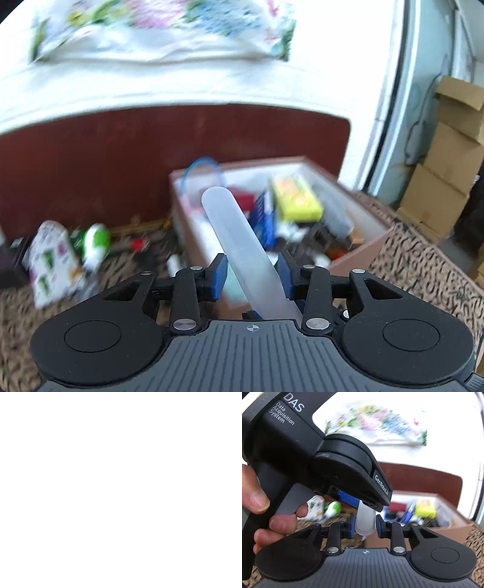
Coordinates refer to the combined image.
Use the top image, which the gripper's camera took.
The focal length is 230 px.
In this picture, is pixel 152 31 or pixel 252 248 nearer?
pixel 252 248

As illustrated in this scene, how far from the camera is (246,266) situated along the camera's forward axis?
5.55 inches

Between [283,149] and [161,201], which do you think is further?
[283,149]

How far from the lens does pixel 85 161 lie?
29.0 centimetres

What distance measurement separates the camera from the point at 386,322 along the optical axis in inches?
2.13

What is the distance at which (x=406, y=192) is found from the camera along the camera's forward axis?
3.432ft

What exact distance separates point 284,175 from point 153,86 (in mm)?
324

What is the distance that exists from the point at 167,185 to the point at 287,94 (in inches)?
12.38

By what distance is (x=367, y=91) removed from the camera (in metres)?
0.570

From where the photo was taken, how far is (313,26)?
0.376 meters

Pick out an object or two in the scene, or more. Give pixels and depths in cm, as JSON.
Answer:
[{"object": "yellow pack", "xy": [295, 197], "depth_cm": 36.7}, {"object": "lettered tablecloth", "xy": [424, 271], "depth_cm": 39.9}, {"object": "open cardboard box", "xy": [357, 260], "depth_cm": 29.2}, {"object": "frosted translucent plastic tube", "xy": [239, 241], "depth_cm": 15.0}]

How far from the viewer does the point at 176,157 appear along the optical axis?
371 mm

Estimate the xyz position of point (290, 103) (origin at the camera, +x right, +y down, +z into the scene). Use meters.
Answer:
(0.090, -0.228, 0.466)

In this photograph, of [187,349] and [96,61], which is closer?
[187,349]

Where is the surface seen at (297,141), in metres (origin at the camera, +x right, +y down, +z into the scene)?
(0.104, -0.142, 0.480)

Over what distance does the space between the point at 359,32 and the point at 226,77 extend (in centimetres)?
43.0

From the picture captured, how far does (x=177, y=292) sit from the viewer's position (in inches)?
3.11

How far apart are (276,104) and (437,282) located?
0.555 meters
